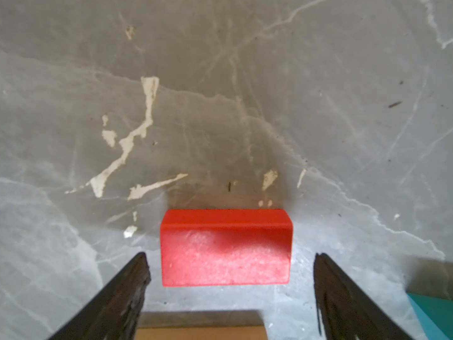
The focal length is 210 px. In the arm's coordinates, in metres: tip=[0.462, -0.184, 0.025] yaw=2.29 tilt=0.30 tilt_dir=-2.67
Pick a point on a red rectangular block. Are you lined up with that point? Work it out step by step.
Red rectangular block: at (221, 246)
Going straight down, the gripper lands at: (227, 263)
Error right in the picture ≈ -0.003 m
Error up in the picture ≈ 0.008 m
Picture right, in the arm's axes = (cos(yaw), sin(yaw)) = (cos(2.29), sin(2.29)) = (-0.659, 0.752)
Picture up, in the arm's axes = (-sin(yaw), cos(yaw)) = (-0.752, -0.659)
Move = error right × picture right + error up × picture up = -0.003 × (-0.659, 0.752) + 0.008 × (-0.752, -0.659) = (-0.004, -0.008) m
Target = tip + move = (0.462, -0.184) + (-0.004, -0.008) = (0.458, -0.192) m
Length of the move = √((-0.004)² + (-0.008)²) = 0.009 m
Lined up (within 0.02 m)? 0.009 < 0.02, so yes
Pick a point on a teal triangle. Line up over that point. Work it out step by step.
Teal triangle: at (450, 321)
Going straight down, the gripper lands at: (227, 263)
Error right in the picture ≈ 0.117 m
Error up in the picture ≈ -0.037 m
Picture right, in the arm's axes = (cos(yaw), sin(yaw)) = (cos(2.29), sin(2.29)) = (-0.659, 0.752)
Picture up, in the arm's axes = (-sin(yaw), cos(yaw)) = (-0.752, -0.659)
Move = error right × picture right + error up × picture up = 0.117 × (-0.659, 0.752) + (-0.037) × (-0.752, -0.659) = (-0.049, 0.112) m
Target = tip + move = (0.462, -0.184) + (-0.049, 0.112) = (0.413, -0.072) m
Length of the move = √((-0.049)² + 0.112²) = 0.122 m
Lined up before moving (within 0.02 m)? 0.122 ≥ 0.02, so no
